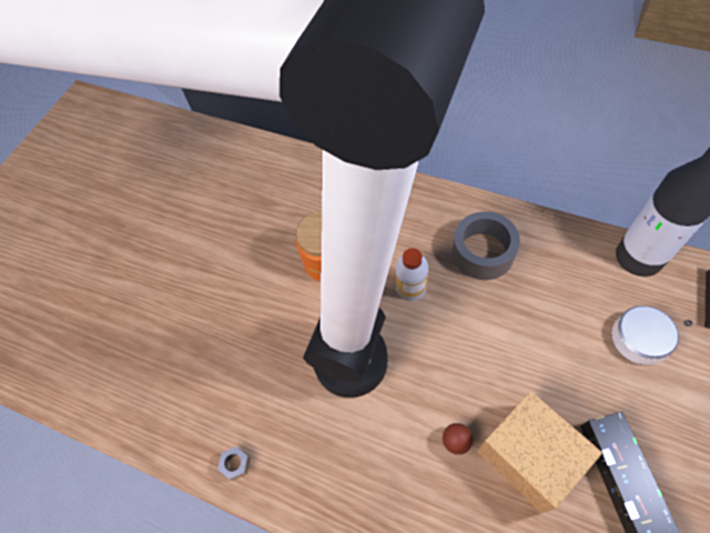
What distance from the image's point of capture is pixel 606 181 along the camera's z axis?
2.104m

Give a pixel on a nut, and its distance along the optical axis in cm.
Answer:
(226,459), 76.5 cm

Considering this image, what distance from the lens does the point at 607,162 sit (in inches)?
84.54

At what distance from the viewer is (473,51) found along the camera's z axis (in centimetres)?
251.1

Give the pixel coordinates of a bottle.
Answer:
[412,274]

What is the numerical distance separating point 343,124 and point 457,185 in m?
0.725

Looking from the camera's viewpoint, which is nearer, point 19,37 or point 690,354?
point 19,37

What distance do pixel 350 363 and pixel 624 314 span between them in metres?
0.431

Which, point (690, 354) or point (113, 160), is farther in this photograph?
point (113, 160)

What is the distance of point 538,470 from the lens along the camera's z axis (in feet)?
2.186

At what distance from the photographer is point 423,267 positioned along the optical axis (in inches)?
32.02

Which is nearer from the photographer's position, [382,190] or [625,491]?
[382,190]

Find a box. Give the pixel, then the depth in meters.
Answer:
[539,453], 0.676 meters

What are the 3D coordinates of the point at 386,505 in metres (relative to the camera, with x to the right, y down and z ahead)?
(0.043, 0.328, 0.734)

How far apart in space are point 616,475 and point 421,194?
0.539 m

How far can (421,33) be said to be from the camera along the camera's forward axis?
0.821 feet

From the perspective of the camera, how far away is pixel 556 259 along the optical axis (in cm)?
89.6

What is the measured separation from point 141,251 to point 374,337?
491mm

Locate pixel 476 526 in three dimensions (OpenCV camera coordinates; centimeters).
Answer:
(16.2, 34.7, 71.3)

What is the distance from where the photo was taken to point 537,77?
7.880 feet

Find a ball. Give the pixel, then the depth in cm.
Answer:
[457, 439], 72.8 cm
